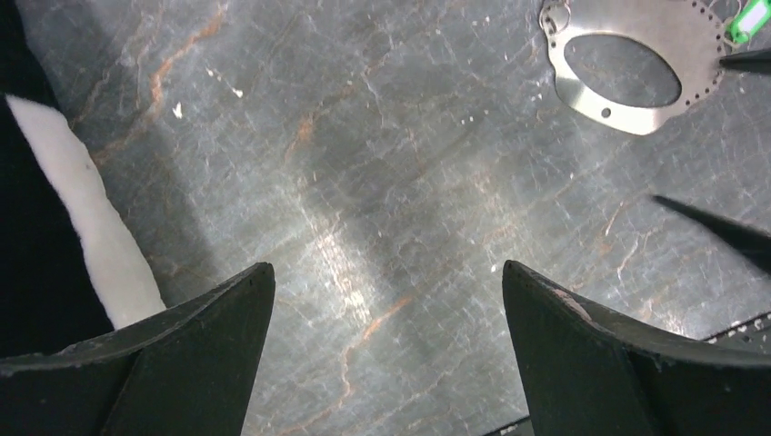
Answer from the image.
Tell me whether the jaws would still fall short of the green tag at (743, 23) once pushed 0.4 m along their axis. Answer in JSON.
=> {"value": false}
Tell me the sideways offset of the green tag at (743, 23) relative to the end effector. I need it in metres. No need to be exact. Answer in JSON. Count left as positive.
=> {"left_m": -0.30}
